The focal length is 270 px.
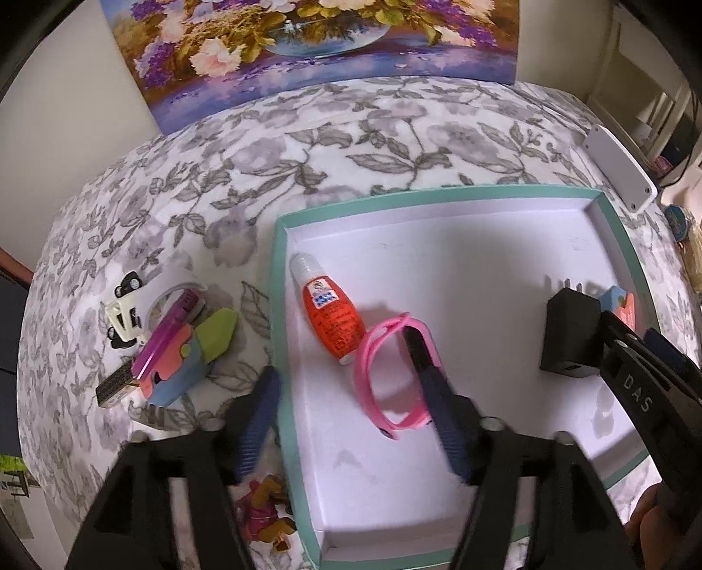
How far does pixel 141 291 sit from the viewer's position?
0.513 ft

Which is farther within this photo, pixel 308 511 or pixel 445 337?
pixel 445 337

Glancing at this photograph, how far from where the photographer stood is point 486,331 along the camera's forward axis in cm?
15.6

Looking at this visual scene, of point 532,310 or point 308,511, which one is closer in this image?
point 308,511

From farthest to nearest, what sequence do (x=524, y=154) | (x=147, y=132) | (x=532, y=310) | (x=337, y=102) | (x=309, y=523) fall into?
(x=147, y=132), (x=337, y=102), (x=524, y=154), (x=532, y=310), (x=309, y=523)

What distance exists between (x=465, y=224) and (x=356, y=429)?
161mm

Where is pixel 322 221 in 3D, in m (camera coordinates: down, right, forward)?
(-0.045, -0.020, 0.184)

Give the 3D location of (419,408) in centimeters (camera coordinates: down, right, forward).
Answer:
(6.6, 3.7, 13.1)

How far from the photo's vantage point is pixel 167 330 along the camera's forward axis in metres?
0.159

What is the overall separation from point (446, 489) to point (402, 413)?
5.9 centimetres

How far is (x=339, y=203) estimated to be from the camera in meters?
0.173

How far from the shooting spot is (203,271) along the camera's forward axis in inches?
8.08

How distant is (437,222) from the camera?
190 mm

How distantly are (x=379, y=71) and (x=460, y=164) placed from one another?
8.53 inches

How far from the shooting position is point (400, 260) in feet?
0.597

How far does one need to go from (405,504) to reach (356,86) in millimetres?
437

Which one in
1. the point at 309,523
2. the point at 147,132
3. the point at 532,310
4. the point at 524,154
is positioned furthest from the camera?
the point at 147,132

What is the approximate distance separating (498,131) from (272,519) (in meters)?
0.394

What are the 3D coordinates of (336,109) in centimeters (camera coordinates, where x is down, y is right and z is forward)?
(-20.7, -1.7, 27.1)

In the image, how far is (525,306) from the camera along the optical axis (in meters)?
0.158

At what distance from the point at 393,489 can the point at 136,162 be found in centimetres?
56.3

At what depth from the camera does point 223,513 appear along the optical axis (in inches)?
1.54

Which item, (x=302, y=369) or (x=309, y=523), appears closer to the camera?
(x=309, y=523)
